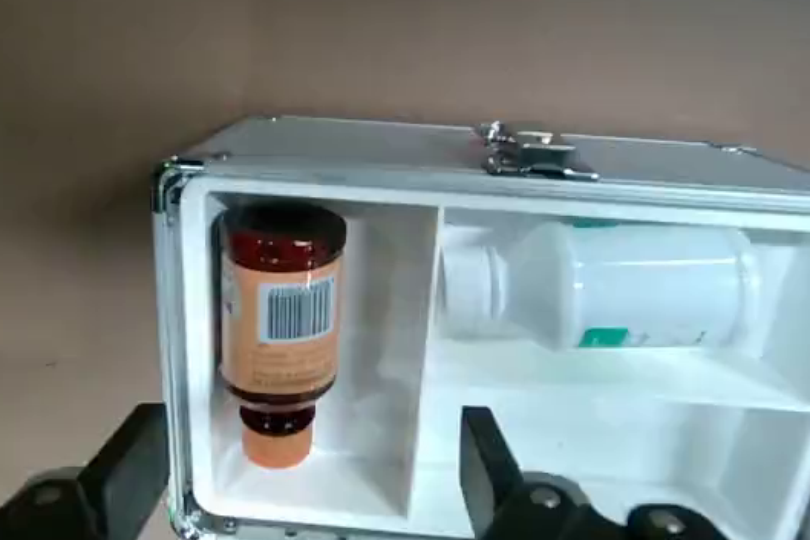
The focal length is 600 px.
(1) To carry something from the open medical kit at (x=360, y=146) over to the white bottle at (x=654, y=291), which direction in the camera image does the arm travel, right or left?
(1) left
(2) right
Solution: (2)
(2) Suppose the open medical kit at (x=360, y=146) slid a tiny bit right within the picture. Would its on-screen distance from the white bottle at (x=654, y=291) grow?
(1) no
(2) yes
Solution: (1)
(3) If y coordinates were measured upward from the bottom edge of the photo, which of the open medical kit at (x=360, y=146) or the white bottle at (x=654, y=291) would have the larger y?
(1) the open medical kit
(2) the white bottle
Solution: (1)
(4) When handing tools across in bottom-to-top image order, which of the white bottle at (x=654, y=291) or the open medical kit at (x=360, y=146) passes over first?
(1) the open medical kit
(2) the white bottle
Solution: (2)
